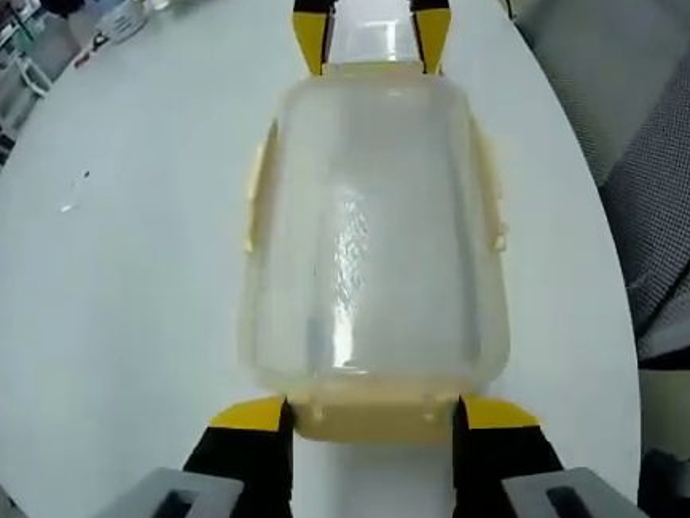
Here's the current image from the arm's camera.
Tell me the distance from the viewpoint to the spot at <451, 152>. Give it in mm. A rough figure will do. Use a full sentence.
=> The range from the camera to the spot at <451, 152> is 167 mm.
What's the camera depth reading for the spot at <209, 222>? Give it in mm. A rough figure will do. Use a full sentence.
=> In camera coordinates, the spot at <209, 222> has a depth of 277 mm.
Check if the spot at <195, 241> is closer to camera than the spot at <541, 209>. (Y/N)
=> N
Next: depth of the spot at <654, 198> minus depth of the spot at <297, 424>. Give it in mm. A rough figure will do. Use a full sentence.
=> The distance from the camera to the spot at <654, 198> exceeds that to the spot at <297, 424> by 71 mm.
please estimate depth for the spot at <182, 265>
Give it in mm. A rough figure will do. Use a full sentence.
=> The camera sees the spot at <182, 265> at a depth of 266 mm.
